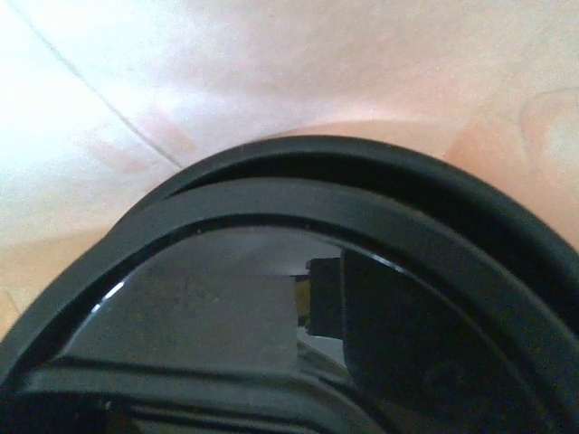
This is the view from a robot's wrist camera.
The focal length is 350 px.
The actual distance between point [0, 193] and point [1, 220] is close to 17 millimeters.
Point [0, 193] lies at roughly 225 millimeters from the camera.
Point [1, 220] has a depth from the camera of 223 millimeters.
